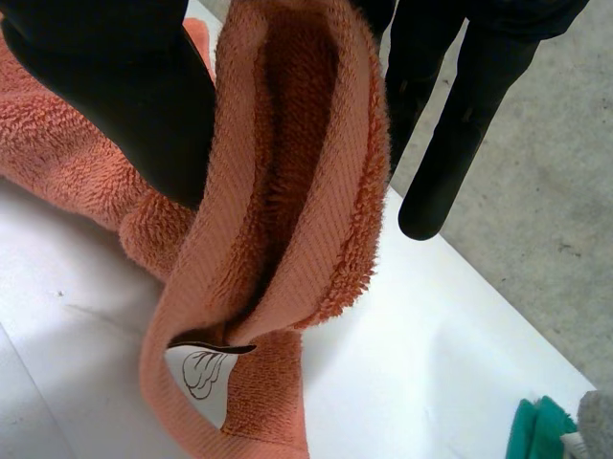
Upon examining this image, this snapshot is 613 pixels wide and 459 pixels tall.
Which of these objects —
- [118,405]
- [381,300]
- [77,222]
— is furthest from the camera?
[381,300]

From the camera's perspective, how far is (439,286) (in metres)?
0.419

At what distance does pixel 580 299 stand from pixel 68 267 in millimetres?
586

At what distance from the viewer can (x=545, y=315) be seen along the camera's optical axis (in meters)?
0.524

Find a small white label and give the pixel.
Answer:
[203,367]

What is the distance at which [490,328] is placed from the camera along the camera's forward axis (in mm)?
420

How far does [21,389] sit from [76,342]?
0.022 meters

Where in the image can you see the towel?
(288,191)

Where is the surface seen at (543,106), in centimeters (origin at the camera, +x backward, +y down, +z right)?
(-48.7, -15.6, 31.3)

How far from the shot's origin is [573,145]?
477 mm

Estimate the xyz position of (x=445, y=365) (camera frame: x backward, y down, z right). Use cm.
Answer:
(-30.2, 11.2, 11.5)

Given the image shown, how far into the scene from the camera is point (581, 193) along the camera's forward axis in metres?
0.480

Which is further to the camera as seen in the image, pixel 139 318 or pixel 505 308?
pixel 505 308

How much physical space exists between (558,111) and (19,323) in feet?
1.905

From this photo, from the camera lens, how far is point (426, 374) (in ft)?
0.913

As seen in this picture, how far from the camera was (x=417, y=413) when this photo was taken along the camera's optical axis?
0.796ft

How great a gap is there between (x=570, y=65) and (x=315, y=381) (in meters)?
0.503

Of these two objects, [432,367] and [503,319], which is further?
[503,319]

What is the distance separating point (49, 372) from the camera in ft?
0.436
